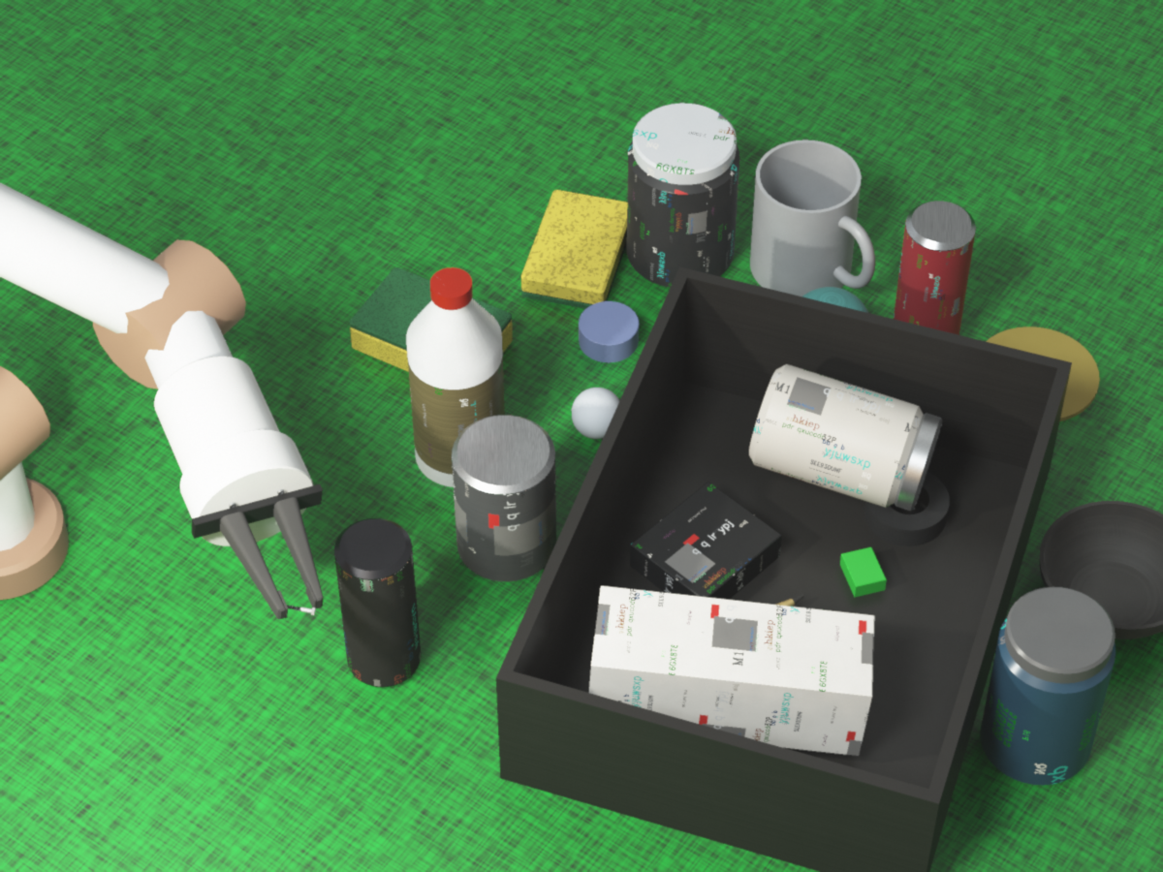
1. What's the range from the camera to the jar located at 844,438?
Approx. 1.90 metres.
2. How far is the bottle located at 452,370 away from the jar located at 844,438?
Approx. 0.29 metres.
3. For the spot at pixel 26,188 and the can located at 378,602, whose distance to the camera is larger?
The spot at pixel 26,188.
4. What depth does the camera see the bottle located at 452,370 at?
Approx. 1.90 metres.
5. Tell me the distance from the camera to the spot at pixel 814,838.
Approx. 1.75 metres.
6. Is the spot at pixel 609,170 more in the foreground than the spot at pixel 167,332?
No.
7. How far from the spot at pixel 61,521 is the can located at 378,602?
Approx. 0.29 metres.
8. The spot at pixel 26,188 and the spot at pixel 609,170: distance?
Approx. 0.49 metres.
